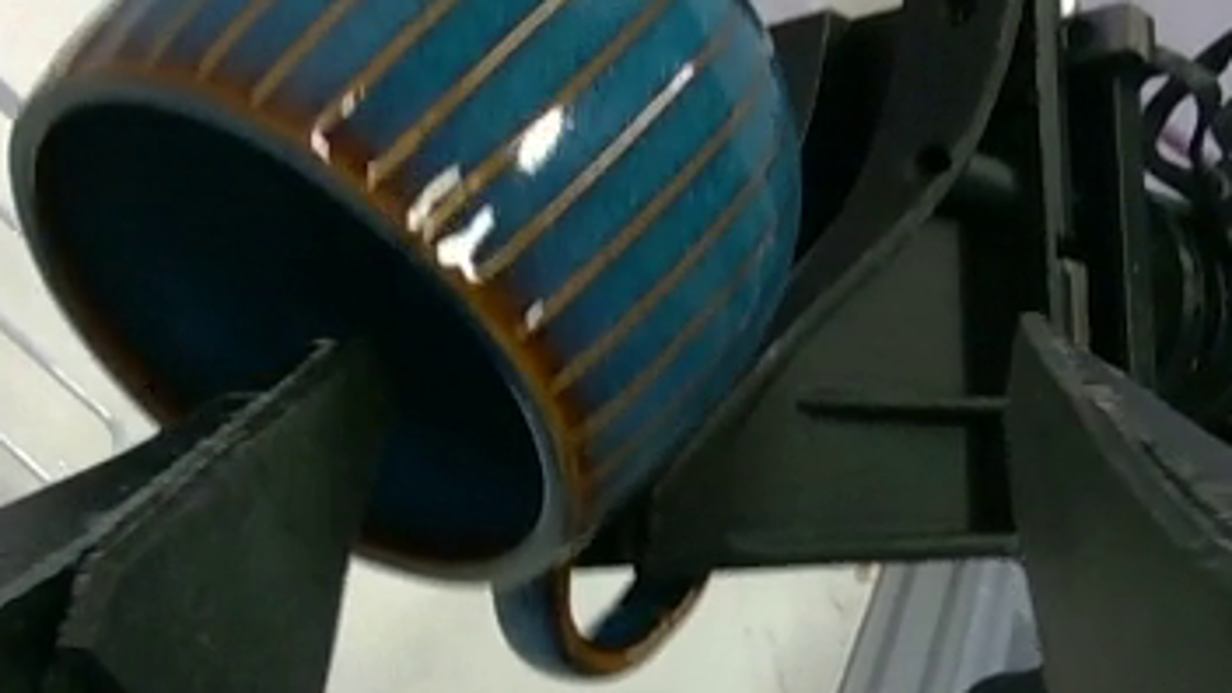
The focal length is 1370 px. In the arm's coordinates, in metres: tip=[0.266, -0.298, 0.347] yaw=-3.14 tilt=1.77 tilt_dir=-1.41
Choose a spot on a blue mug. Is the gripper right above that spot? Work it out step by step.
Blue mug: pixel (439, 99)
Where the gripper would land: (678, 439)
Error right in the image ~ -0.043 m
Error up in the image ~ 0.000 m
Image right, in the arm's axes = (cos(yaw), sin(yaw)) = (cos(-3.14), sin(-3.14)) = (-1.000, -0.002)
Image up, in the arm's axes = (-sin(yaw), cos(yaw)) = (0.002, -1.000)
Move = error right * image right + error up * image up = -0.043 * (-1.000, -0.002) + 0.000 * (0.002, -1.000) = (0.043, 0.000) m
New position = tip + move = (0.266, -0.298) + (0.043, 0.000) = (0.309, -0.298) m
Length of the move = sqrt(0.043**2 + 0.000**2) = 0.043 m
Lined up (within 0.02 m)? 0.043 >= 0.02, so no
